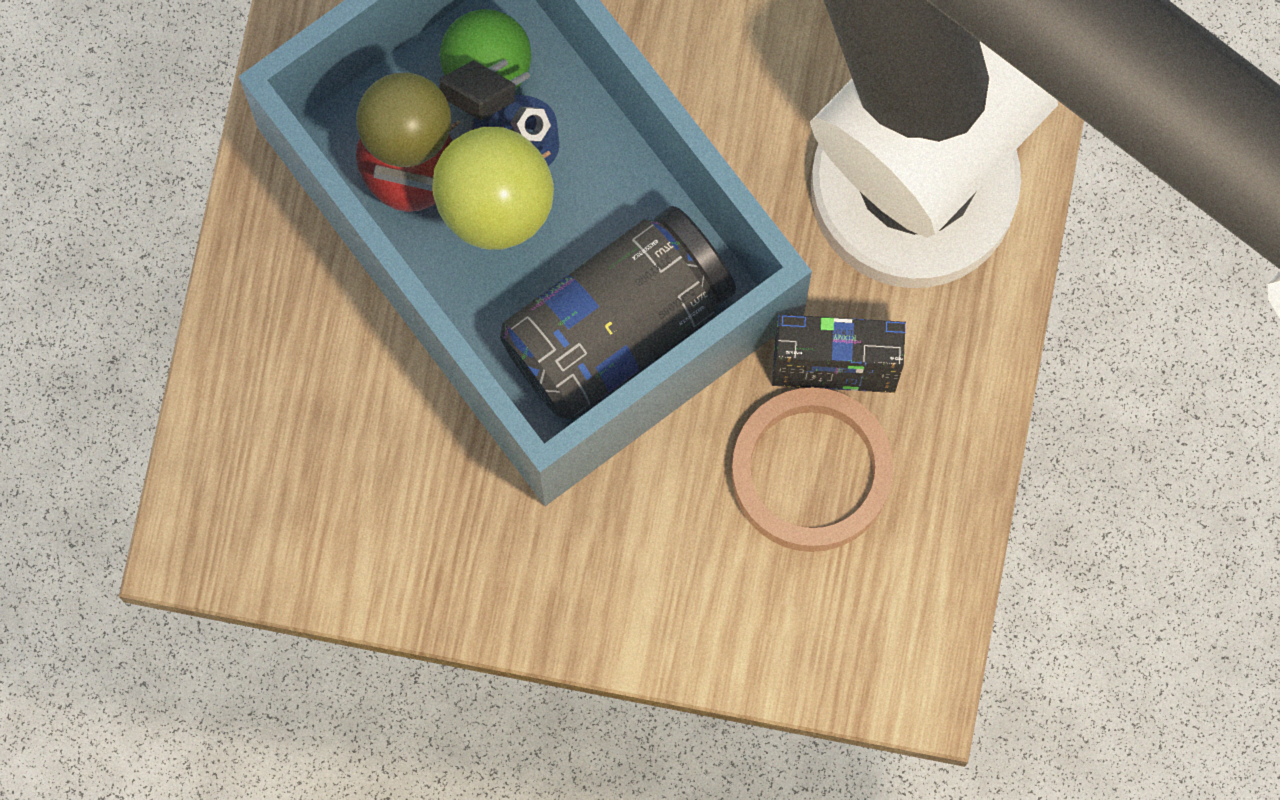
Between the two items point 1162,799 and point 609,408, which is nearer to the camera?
point 609,408

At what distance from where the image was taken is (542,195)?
7.666 feet

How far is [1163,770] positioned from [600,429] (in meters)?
1.054

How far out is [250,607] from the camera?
7.917 ft

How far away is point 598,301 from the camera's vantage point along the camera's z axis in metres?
2.373

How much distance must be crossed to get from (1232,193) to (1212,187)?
0.035 feet

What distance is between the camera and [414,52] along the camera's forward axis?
247.8 centimetres

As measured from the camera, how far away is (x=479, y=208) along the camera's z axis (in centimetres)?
232.4

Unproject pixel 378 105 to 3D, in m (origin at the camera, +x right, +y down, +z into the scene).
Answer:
(-0.155, -0.175, 2.350)

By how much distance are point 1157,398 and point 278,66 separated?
1151 millimetres

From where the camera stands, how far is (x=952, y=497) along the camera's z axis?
242.6 centimetres

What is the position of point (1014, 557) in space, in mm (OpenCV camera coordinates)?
(309, 130, 3261)

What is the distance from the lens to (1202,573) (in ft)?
10.691

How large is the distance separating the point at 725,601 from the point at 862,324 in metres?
0.194

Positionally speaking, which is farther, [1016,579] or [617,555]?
[1016,579]

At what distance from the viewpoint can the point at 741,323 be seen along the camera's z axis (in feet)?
7.627

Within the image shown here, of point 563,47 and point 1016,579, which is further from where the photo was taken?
point 1016,579
